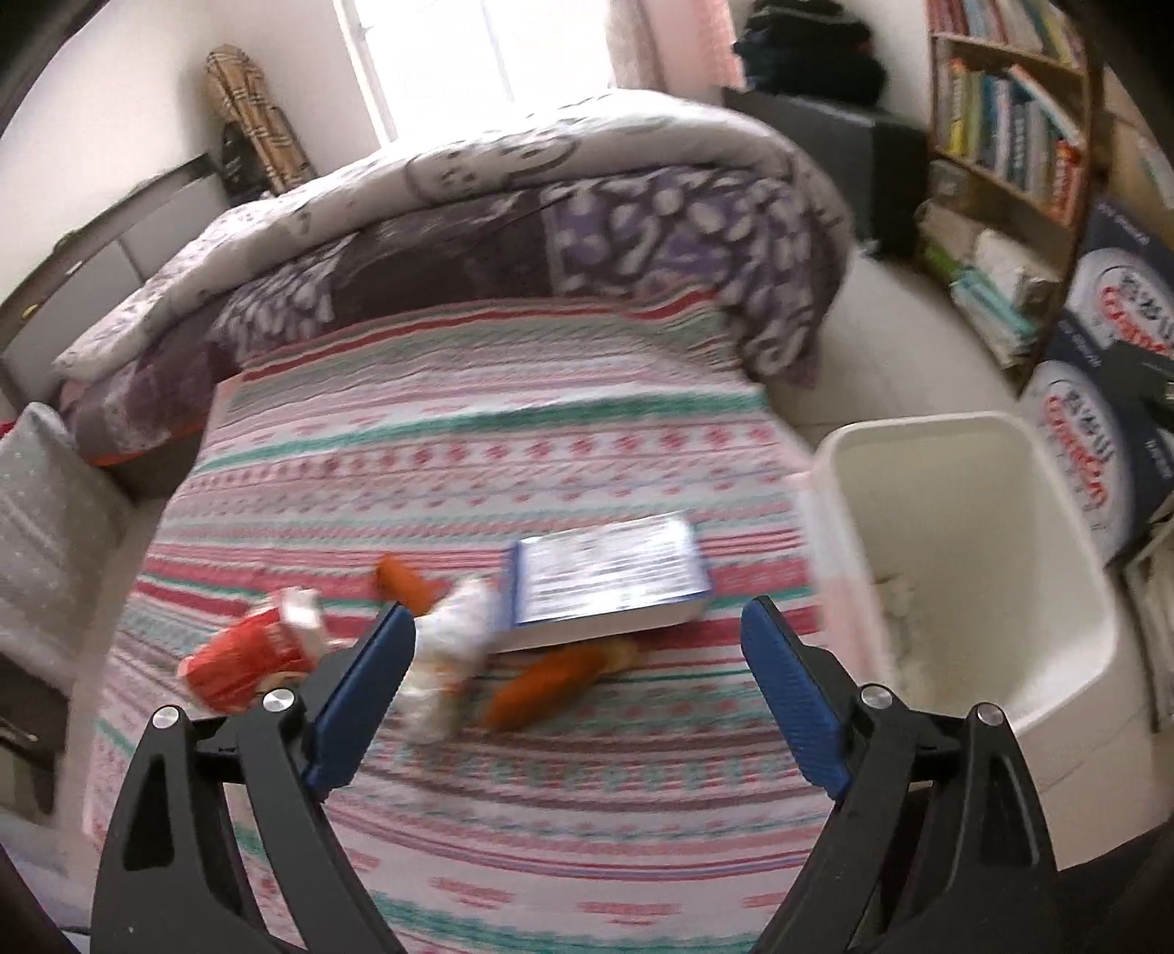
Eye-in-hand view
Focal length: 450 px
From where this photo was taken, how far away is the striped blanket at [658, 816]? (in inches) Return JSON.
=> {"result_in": 6}
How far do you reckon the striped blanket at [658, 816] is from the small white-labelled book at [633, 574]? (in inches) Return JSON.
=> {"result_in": 4}
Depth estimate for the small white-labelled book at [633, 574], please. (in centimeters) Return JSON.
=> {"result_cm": 20}
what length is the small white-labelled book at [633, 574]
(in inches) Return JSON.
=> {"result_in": 4}
